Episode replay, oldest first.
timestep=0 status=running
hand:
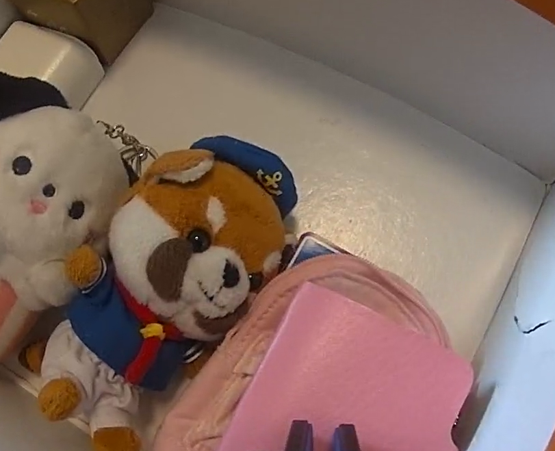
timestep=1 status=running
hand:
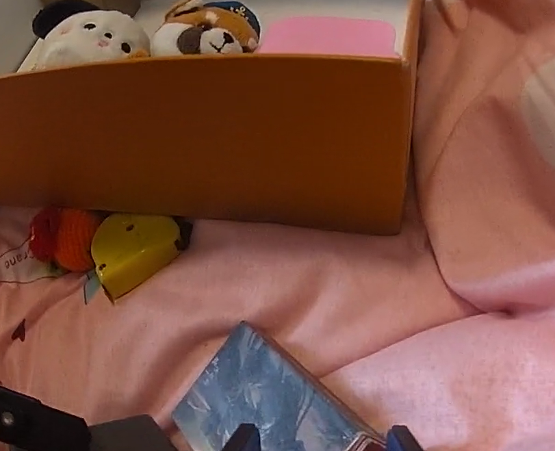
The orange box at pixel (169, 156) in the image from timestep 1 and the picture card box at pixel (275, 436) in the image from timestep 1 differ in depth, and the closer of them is the picture card box.
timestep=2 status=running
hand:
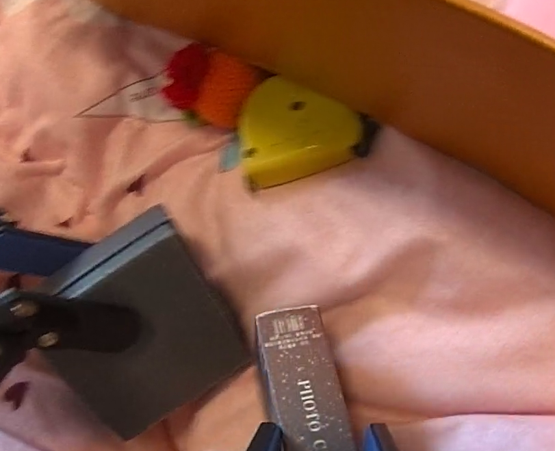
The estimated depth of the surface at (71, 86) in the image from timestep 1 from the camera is 20.9 centimeters.
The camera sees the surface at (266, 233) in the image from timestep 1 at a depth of 27.3 centimeters.
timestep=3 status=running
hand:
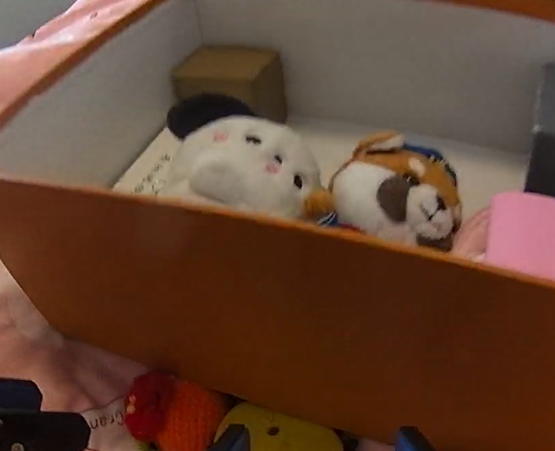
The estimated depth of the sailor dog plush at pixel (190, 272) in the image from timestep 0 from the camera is 17.6 centimeters.
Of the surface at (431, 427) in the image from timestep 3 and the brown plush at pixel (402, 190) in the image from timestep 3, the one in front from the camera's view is the surface at (431, 427) in the image from timestep 3.
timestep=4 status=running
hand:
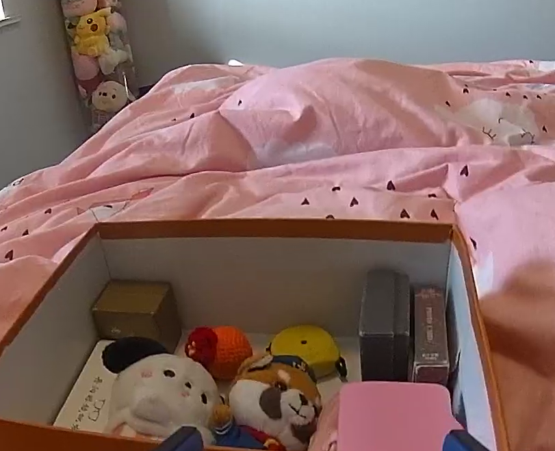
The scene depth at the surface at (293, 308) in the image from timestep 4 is 43.8 centimeters.
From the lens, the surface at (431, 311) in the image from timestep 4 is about 37.2 centimeters away.
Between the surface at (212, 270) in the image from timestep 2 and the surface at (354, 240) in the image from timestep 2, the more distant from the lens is the surface at (212, 270) in the image from timestep 2.
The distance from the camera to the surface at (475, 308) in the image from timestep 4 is 29.2 centimeters.
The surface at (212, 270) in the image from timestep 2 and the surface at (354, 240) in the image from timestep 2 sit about 7.1 centimeters from each other.
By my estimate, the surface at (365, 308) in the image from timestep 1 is 23.0 centimeters from the camera.
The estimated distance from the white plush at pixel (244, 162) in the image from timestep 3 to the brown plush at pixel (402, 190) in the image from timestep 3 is 7.0 centimeters.
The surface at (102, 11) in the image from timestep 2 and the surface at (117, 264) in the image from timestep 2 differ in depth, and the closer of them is the surface at (117, 264) in the image from timestep 2.
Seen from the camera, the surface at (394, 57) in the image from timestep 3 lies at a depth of 31.1 centimeters.
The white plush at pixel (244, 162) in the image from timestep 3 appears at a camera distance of 22.7 centimeters.
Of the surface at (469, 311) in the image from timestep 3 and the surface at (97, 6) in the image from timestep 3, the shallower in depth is the surface at (469, 311) in the image from timestep 3.
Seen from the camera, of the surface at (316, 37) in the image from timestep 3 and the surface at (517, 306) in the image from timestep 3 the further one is the surface at (316, 37) in the image from timestep 3.
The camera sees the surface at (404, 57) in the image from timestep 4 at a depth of 201.0 centimeters.
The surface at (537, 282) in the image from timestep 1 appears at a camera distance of 18.8 centimeters.
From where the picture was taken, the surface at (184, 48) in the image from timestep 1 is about 28.5 centimeters away.
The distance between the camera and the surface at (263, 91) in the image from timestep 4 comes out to 83.0 centimeters.
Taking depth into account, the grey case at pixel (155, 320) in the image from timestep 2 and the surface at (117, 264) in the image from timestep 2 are 2.7 centimeters apart.
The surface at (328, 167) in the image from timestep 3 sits 32.9 centimeters from the camera.
